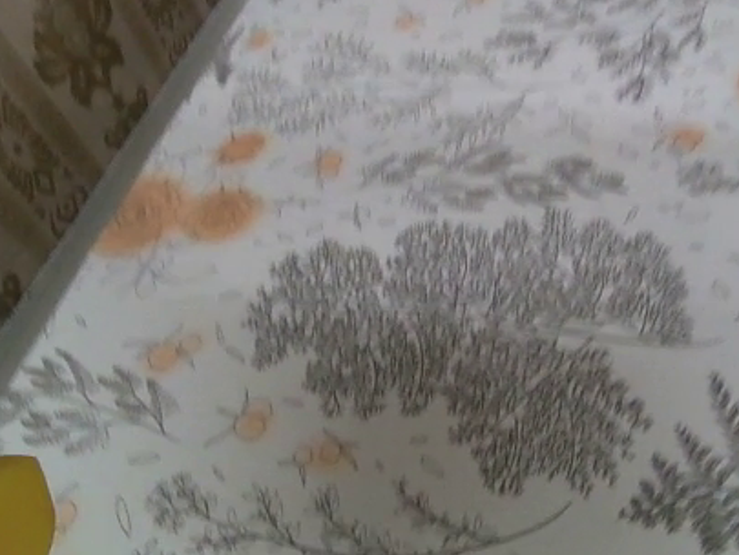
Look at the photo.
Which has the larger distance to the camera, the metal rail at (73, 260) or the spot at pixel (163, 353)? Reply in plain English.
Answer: Looking at the metal rail at (73, 260) and the spot at pixel (163, 353), the one further back is the metal rail at (73, 260).
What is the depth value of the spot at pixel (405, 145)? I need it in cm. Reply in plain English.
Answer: From where the picture was taken, the spot at pixel (405, 145) is about 30.4 cm away.
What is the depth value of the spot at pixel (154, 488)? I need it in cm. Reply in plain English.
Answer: The camera sees the spot at pixel (154, 488) at a depth of 23.8 cm.
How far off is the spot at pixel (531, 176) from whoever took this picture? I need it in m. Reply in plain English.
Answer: In camera coordinates, the spot at pixel (531, 176) has a depth of 0.279 m.
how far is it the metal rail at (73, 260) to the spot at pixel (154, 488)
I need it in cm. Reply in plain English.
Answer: The metal rail at (73, 260) and the spot at pixel (154, 488) sit about 12.0 cm from each other.
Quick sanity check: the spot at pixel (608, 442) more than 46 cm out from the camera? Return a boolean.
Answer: false
